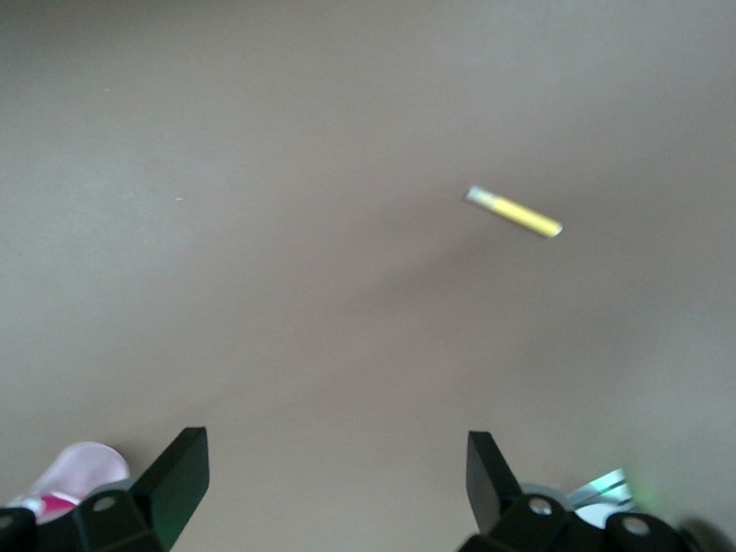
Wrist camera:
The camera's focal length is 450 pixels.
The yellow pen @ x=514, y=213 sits 56.0 centimetres from the camera.
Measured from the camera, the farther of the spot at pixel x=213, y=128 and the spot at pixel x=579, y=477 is the spot at pixel x=579, y=477.
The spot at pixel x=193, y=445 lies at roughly 13.7 centimetres from the camera.
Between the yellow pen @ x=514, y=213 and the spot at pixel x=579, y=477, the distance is 42.3 centimetres.
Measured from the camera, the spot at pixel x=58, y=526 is 10.5 centimetres away.
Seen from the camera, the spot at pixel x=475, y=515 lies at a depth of 13.3 centimetres.
